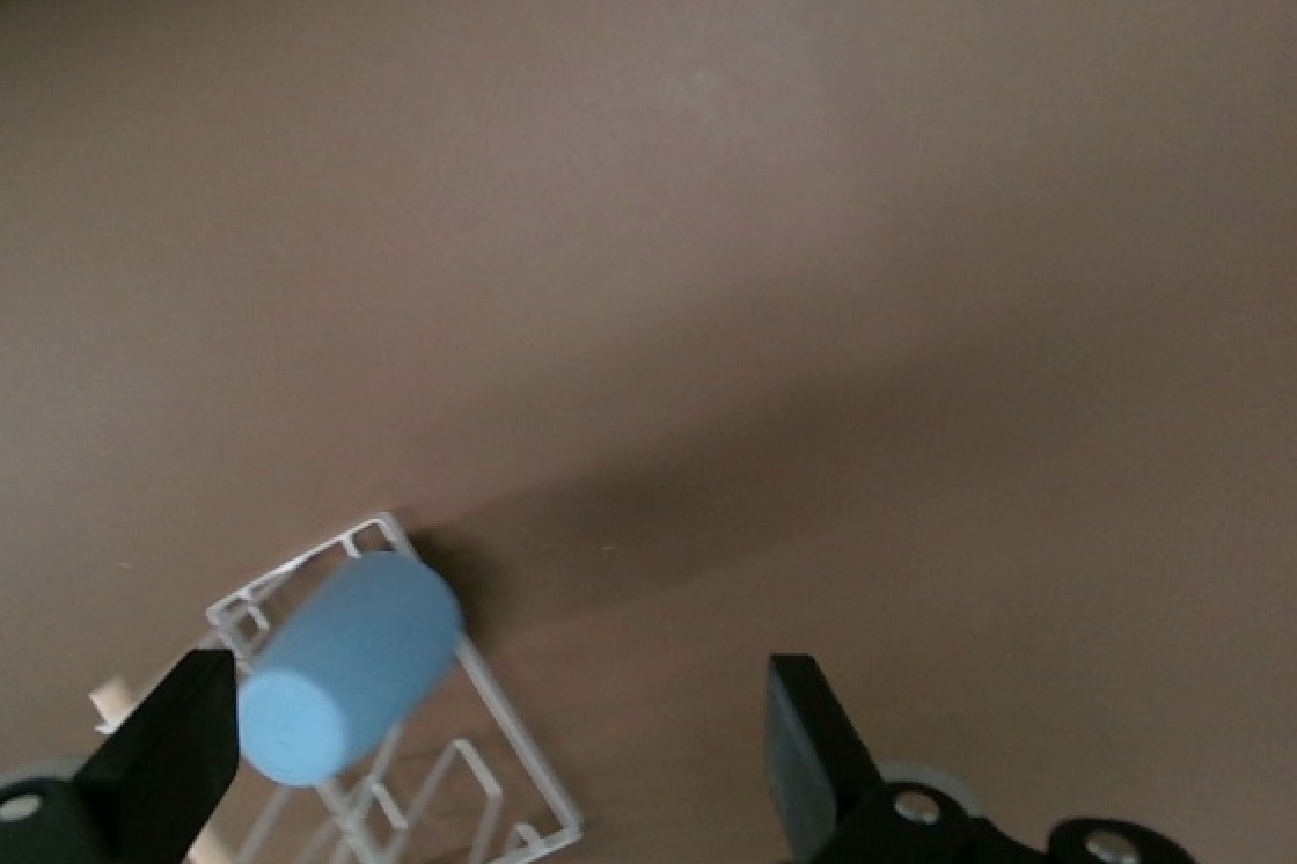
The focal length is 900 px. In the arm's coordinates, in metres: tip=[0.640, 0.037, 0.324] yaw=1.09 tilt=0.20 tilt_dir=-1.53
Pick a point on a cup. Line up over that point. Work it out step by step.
Cup: at (350, 668)
Going straight down, the gripper lands at: (647, 335)
Error right in the image ≈ -0.119 m
Error up in the image ≈ -0.124 m
Image right, in the arm's axes = (cos(yaw), sin(yaw)) = (cos(1.09), sin(1.09)) = (0.462, 0.887)
Image up, in the arm's axes = (-sin(yaw), cos(yaw)) = (-0.887, 0.462)
Move = error right × image right + error up × image up = -0.119 × (0.462, 0.887) + (-0.124) × (-0.887, 0.462) = (0.055, -0.163) m
Target = tip + move = (0.640, 0.037) + (0.055, -0.163) = (0.695, -0.126) m
Length of the move = √(0.055² + (-0.163)²) = 0.172 m
Already lined up (within 0.02 m)? 0.172 ≥ 0.02, so no
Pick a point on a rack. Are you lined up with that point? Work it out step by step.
Rack: at (513, 730)
Going straight down, the gripper lands at: (647, 335)
Error right in the image ≈ -0.079 m
Error up in the image ≈ -0.236 m
Image right, in the arm's axes = (cos(yaw), sin(yaw)) = (cos(1.09), sin(1.09)) = (0.462, 0.887)
Image up, in the arm's axes = (-sin(yaw), cos(yaw)) = (-0.887, 0.462)
Move = error right × image right + error up × image up = -0.079 × (0.462, 0.887) + (-0.236) × (-0.887, 0.462) = (0.173, -0.179) m
Target = tip + move = (0.640, 0.037) + (0.173, -0.179) = (0.813, -0.142) m
Length of the move = √(0.173² + (-0.179)²) = 0.249 m
Lined up (within 0.02 m)? 0.249 ≥ 0.02, so no
